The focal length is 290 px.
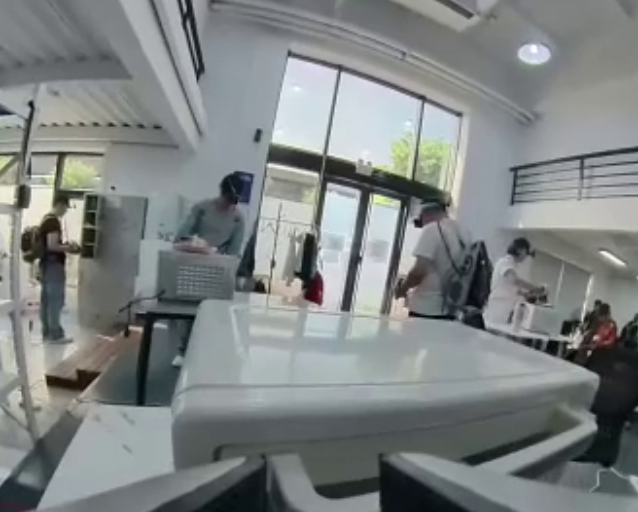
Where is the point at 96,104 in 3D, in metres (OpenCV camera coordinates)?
(-2.823, -2.059, 3.143)

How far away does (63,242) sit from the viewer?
123.04 inches

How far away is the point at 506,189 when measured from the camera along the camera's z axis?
213.43 inches

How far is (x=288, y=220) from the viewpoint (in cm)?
471.6

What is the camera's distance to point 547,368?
250mm

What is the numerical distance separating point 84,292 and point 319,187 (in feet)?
12.87

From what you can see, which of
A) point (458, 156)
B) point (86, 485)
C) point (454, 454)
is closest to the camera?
point (454, 454)

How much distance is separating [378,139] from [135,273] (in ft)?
14.62

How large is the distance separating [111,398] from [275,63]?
507.0 cm

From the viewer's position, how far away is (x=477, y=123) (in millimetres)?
5258

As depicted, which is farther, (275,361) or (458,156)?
(458,156)

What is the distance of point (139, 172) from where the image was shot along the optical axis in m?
4.02

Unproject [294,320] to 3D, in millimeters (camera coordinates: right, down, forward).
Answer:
(-28, 72, 322)

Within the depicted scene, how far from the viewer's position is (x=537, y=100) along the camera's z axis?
5084 mm

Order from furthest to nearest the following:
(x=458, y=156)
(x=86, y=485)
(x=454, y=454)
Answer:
1. (x=458, y=156)
2. (x=86, y=485)
3. (x=454, y=454)

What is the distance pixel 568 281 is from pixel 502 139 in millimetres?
3844

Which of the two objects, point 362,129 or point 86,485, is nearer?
point 86,485

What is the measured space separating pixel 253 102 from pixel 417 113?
2.96 metres

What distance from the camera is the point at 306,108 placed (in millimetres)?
4787

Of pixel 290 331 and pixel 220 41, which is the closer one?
pixel 290 331

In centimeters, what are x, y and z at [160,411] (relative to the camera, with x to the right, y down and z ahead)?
(-33.4, 31.2, 50.8)

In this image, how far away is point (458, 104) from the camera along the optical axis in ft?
17.09

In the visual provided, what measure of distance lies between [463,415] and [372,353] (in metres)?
0.09
